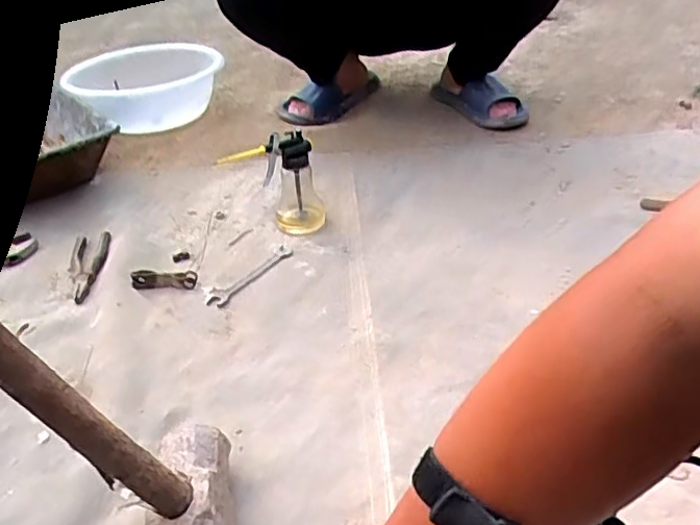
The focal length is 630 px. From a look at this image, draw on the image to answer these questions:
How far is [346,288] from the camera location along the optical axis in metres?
0.87

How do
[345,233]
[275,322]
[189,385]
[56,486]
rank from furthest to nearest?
[345,233] > [275,322] > [189,385] > [56,486]

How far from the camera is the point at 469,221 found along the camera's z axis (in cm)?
98.1

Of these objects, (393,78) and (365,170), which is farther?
(393,78)

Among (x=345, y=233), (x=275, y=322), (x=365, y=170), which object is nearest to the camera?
(x=275, y=322)

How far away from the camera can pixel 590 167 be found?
1028 millimetres

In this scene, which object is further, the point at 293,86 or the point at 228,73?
the point at 228,73

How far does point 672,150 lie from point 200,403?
84.7 centimetres

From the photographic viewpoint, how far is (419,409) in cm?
68.0

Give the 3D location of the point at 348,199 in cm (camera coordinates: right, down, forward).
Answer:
(-0.3, -10.3, 102.7)

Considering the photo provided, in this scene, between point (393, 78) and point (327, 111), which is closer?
point (327, 111)

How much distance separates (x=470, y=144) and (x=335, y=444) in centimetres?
70.9

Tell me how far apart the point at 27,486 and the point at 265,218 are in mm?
538

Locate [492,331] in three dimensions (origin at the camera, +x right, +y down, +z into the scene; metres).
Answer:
(0.176, 0.086, 0.775)

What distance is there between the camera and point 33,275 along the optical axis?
36.11 inches

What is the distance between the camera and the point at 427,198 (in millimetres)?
1034

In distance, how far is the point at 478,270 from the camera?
89.9cm

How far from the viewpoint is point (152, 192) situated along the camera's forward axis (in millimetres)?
1112

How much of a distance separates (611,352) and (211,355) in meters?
0.60

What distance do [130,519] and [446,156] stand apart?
31.51 inches

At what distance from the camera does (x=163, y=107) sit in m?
1.37

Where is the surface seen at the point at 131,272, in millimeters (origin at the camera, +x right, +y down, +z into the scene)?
(-308, 14, 885)

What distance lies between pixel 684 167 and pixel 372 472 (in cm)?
76.1
